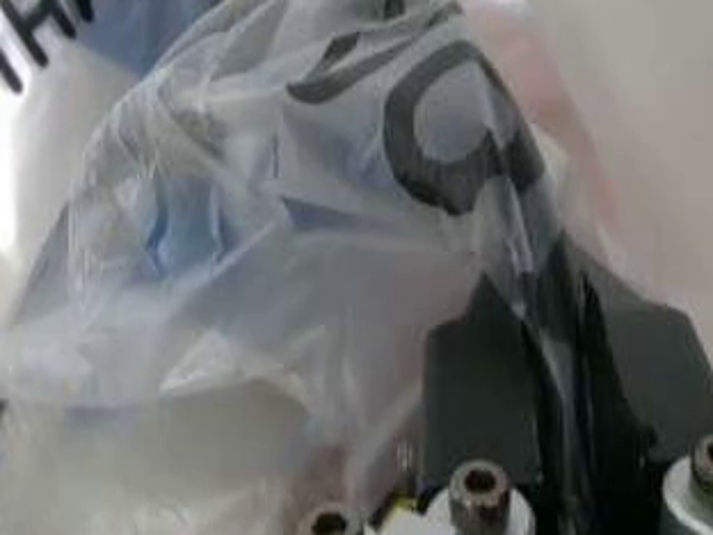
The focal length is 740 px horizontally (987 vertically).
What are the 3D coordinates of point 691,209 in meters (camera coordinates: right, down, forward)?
(0.200, -0.026, 0.420)

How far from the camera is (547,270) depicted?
113mm

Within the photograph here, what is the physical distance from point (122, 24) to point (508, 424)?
328 mm

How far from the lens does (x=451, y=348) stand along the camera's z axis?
0.11 meters

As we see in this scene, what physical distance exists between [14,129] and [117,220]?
0.770 ft

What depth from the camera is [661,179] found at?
415 mm

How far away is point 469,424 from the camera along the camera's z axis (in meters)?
0.10

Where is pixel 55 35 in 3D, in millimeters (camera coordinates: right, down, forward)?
(-140, -82, 376)

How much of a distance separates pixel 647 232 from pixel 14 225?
349 mm

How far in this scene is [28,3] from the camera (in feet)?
1.22

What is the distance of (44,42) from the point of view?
1.236ft

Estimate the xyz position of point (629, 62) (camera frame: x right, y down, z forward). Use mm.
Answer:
(150, -84, 391)

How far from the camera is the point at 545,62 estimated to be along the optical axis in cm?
30.4

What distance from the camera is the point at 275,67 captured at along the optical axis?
148mm

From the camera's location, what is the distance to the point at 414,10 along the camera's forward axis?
13.1 centimetres

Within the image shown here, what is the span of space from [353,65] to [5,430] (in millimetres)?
134
